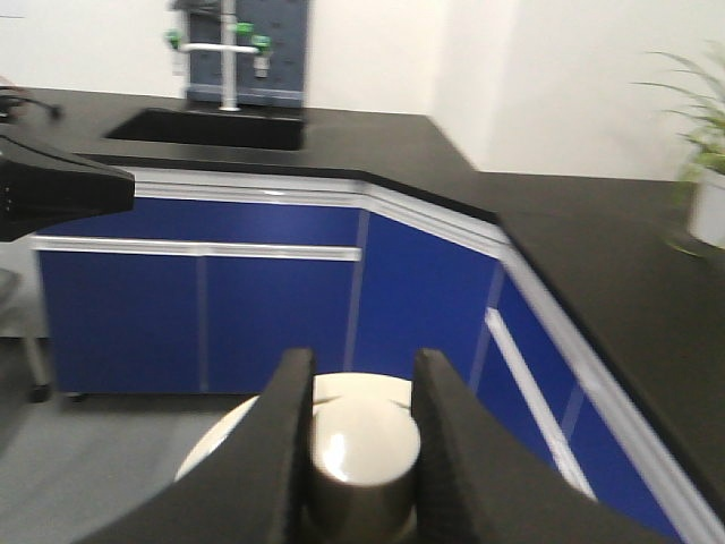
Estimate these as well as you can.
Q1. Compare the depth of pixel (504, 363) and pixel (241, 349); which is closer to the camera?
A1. Pixel (504, 363).

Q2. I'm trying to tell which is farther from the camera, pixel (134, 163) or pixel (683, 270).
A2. Pixel (134, 163).

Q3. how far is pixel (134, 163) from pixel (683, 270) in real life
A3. 1.15 m.

